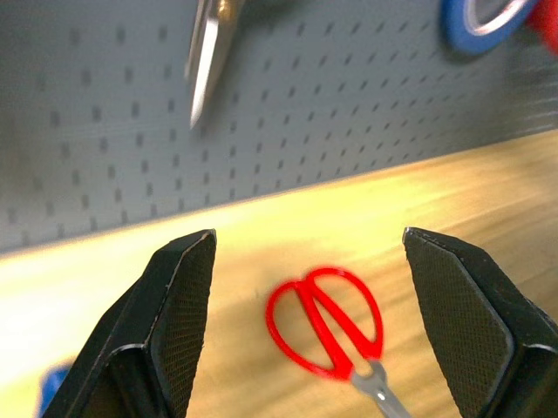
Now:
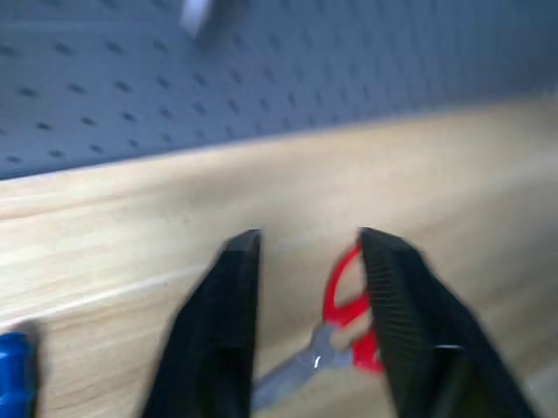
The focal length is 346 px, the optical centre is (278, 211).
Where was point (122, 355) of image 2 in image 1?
hidden
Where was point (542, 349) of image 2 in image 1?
hidden
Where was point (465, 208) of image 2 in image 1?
hidden
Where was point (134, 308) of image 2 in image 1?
hidden
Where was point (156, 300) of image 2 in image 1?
hidden
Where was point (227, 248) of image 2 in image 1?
on the gripper
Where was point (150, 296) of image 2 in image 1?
hidden
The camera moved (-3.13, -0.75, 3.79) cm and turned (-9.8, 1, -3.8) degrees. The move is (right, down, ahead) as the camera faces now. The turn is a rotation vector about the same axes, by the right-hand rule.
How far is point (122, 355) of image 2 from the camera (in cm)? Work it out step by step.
In image 1: hidden, so can't triangulate
Depth by eye ≈ 18.2 cm
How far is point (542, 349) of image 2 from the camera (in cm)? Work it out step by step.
In image 1: hidden, so can't triangulate
Depth by eye ≈ 23.2 cm
